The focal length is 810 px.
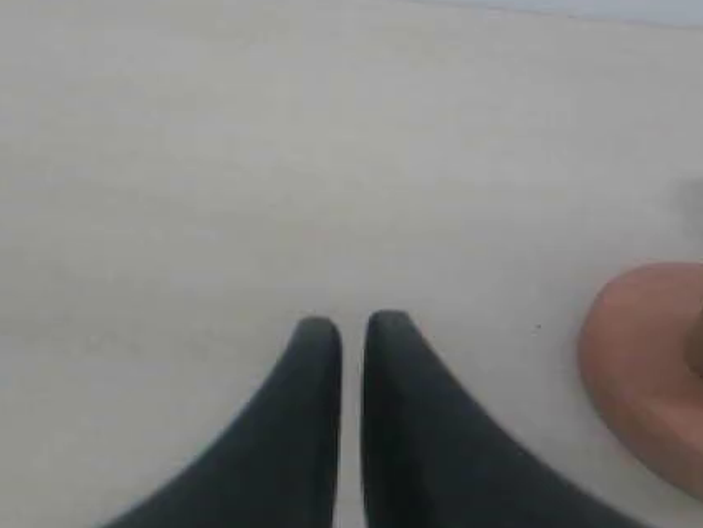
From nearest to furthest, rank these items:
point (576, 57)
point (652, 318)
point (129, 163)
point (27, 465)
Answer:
point (27, 465)
point (652, 318)
point (129, 163)
point (576, 57)

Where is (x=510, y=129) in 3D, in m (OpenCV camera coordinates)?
(0.102, -0.086, 0.517)

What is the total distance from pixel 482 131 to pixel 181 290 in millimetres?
233

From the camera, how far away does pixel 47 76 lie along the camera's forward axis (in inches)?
19.51

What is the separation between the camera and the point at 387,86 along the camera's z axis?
1.774 feet

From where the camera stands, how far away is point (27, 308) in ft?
1.15

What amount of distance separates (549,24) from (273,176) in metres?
0.33

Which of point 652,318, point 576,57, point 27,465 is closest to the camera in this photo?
point 27,465

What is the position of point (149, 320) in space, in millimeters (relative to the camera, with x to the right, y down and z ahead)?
(-87, 24, 354)

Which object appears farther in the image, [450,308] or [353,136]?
[353,136]

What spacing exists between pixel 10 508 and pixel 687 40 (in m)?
0.61

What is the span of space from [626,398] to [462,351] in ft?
0.23

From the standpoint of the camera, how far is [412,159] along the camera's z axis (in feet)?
1.56

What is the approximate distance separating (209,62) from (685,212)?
31.3 centimetres

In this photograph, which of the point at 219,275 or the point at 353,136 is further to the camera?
the point at 353,136

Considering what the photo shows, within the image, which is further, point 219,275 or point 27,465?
point 219,275

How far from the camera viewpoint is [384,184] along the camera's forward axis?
1.488 ft

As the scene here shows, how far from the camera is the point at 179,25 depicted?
0.57 metres

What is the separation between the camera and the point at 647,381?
1.120ft

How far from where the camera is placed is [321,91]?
526 mm

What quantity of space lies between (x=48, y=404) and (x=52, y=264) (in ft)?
0.26

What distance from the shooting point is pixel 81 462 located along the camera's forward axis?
0.982 feet

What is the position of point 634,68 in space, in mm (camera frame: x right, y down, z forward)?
(216, -149, 613)
